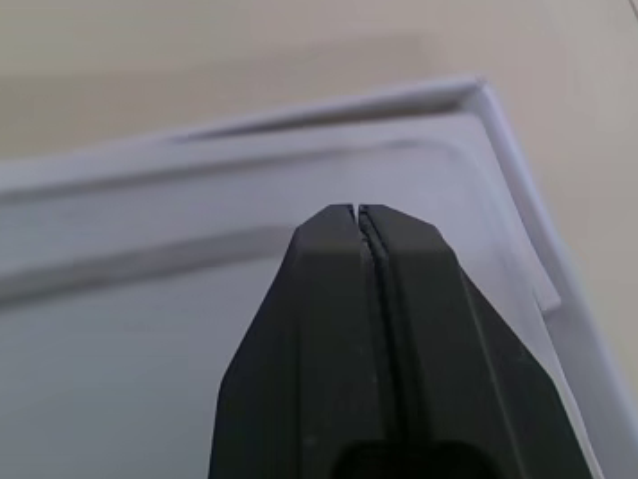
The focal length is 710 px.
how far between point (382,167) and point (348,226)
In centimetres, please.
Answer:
3.5
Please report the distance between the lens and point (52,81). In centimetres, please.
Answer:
11.2
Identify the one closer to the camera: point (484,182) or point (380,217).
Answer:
point (380,217)
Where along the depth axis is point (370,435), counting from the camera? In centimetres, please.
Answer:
6.0
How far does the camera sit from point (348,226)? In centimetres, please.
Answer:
8.6
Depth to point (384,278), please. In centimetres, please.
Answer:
7.5
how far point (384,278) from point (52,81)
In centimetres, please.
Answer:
6.9
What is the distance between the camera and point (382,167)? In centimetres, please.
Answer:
11.9
